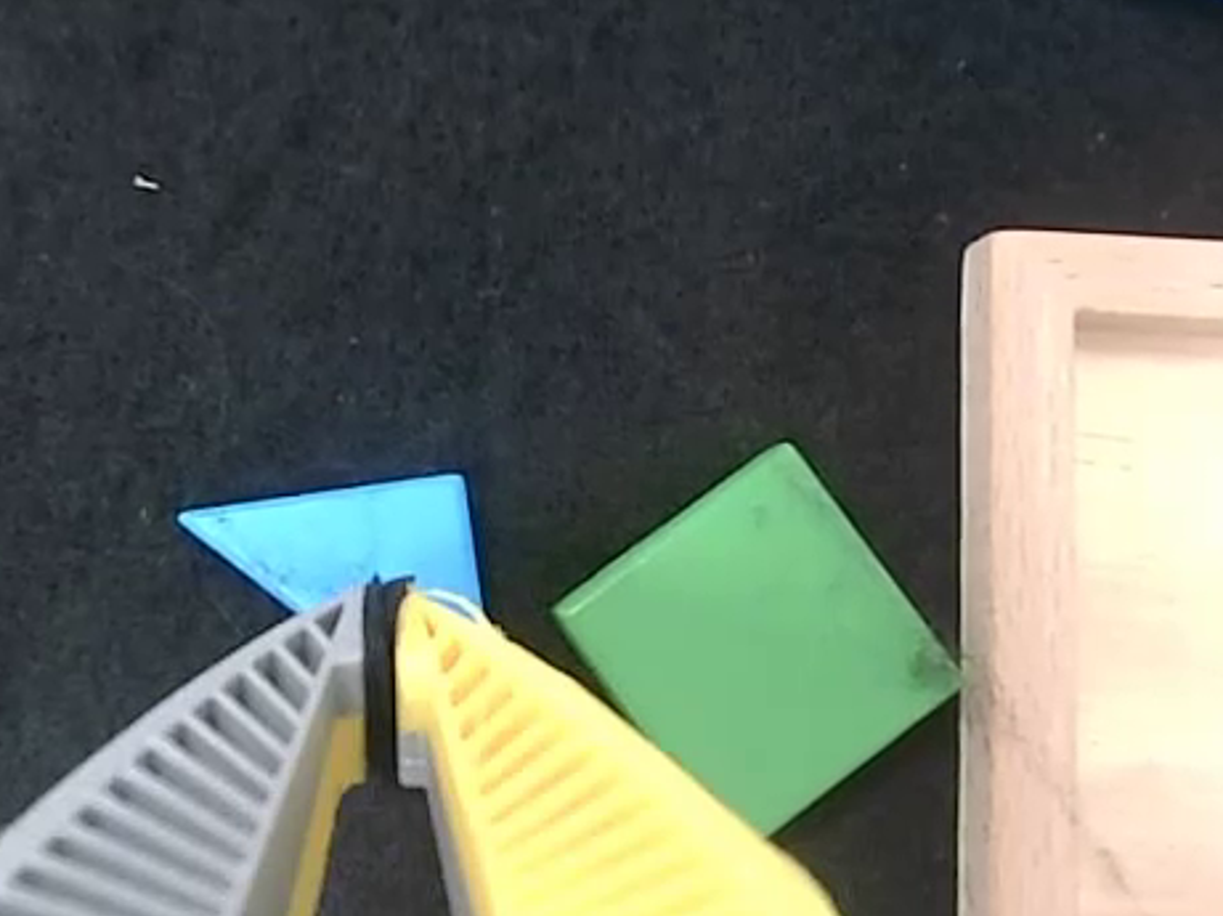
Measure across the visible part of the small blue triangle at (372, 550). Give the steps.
Physical span ≈ 2.8 cm
Edge pixels: (238, 569), (472, 537)
Apparent span = √((472 - 238)² + (569 - 537)²) = 236 px
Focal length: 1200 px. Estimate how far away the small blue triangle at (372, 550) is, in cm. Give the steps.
Distance = focal length × physical span / apparent span = 1200 × 2.8 / 236 = 14.2 cm
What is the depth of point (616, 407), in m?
0.151
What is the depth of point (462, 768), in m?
0.100
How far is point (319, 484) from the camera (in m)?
0.149
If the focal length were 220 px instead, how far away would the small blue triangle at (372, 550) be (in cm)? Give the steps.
Distance = focal length × physical span / apparent span = 220 × 2.8 / 236 = 2.6 cm
